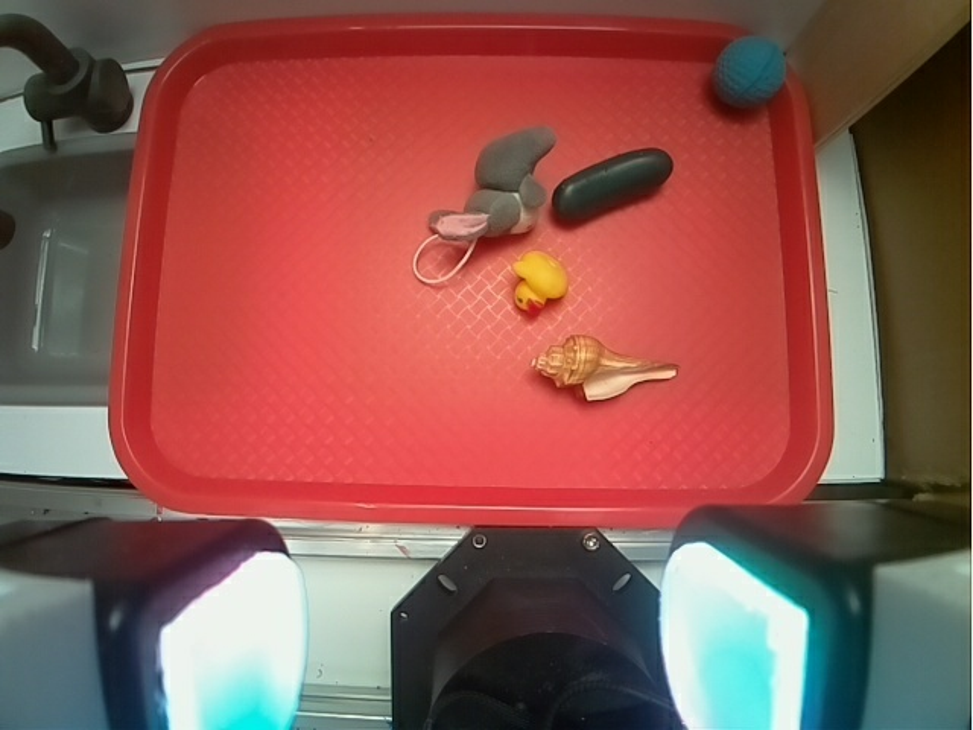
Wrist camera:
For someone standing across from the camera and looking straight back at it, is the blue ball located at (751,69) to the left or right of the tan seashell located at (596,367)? left
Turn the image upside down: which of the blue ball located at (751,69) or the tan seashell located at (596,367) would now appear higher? the tan seashell
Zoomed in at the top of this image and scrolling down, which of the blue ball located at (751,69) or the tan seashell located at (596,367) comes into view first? the blue ball
